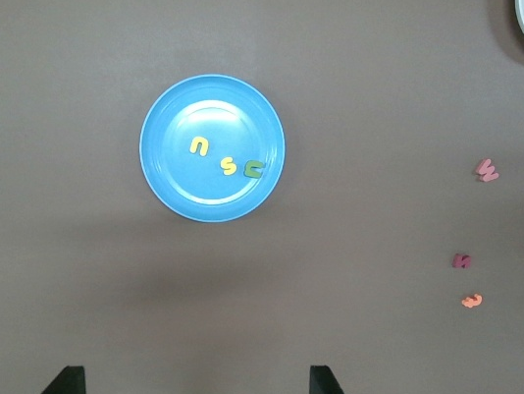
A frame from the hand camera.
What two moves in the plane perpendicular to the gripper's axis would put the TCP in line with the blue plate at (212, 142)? Left by 5mm; up by 151mm
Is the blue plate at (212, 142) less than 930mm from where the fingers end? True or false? True
